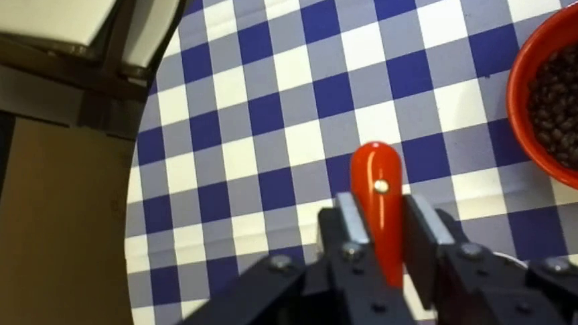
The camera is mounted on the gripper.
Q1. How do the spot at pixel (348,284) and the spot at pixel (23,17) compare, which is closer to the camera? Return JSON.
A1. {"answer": "spot at pixel (348,284)"}

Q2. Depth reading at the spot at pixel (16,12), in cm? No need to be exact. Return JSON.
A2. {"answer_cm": 101}

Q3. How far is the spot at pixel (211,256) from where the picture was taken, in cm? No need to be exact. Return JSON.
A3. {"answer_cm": 58}

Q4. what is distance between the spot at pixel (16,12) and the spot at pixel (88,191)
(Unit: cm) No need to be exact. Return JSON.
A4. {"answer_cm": 43}

